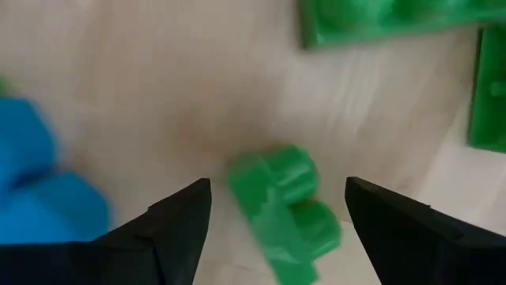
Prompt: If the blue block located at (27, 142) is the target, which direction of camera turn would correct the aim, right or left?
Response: Left

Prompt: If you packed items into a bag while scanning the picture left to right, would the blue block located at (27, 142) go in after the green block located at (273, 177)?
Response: No

